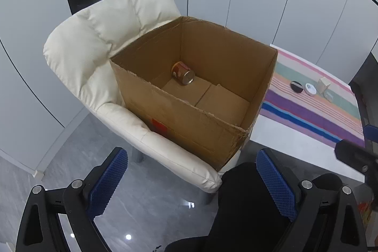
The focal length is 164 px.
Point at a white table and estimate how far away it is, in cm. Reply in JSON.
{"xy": [285, 145], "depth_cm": 39.7}
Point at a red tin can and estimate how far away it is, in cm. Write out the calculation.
Position in the image: (183, 73)
Edge pixels: (173, 65), (191, 81)
Apparent size = √((191 − 173)² + (81 − 65)²) = 24 px
Real size ≈ 8.3 cm
Depth = focal length × real size / apparent size = 164 × 8.3 / 24 = 56.7 cm
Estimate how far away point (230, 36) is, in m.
0.412
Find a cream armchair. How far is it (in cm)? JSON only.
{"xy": [85, 51], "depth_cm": 34.2}
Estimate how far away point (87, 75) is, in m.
0.354
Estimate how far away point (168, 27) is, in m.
0.419
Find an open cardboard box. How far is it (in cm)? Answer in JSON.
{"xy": [181, 121], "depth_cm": 28.7}
